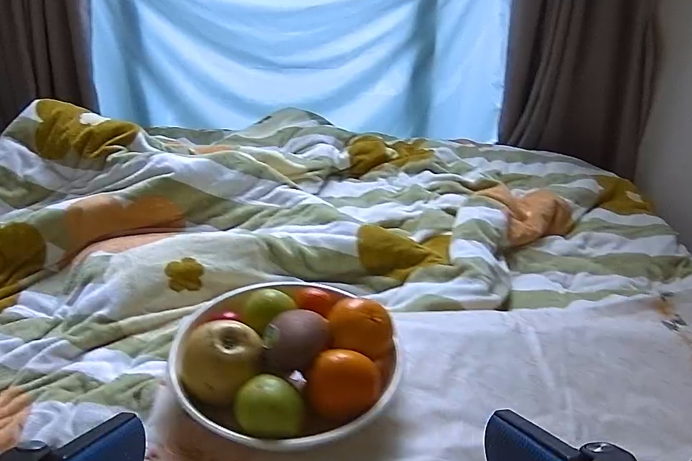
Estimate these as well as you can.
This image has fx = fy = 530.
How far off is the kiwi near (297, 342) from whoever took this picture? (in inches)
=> That's 15.8 in.
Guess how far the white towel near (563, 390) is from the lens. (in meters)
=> It's about 0.440 m away.
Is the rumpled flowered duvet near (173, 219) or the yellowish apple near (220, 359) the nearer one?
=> The yellowish apple, I think.
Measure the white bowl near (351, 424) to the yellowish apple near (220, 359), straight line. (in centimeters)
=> Close to 10.8 cm.
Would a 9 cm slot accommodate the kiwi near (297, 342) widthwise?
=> yes
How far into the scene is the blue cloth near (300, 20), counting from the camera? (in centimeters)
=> Close to 142.1 cm.
